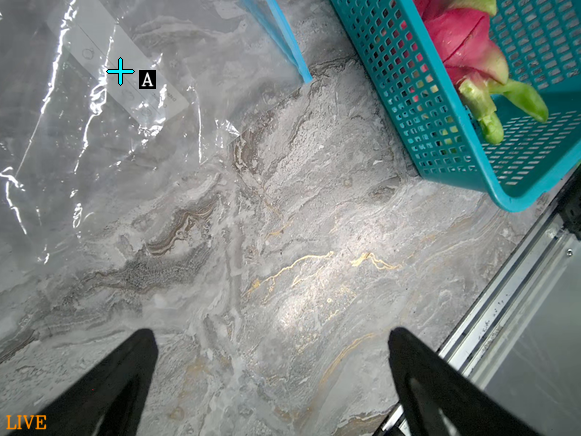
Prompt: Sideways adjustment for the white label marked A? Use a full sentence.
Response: Laterally, the white label marked A lies away from the gripper tips by 15.5 cm left.

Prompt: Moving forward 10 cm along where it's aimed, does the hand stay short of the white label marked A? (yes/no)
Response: yes

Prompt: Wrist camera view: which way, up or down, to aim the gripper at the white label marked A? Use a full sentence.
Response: In the wrist camera image, pointing straight at the white label marked A requires the gripper to move up.

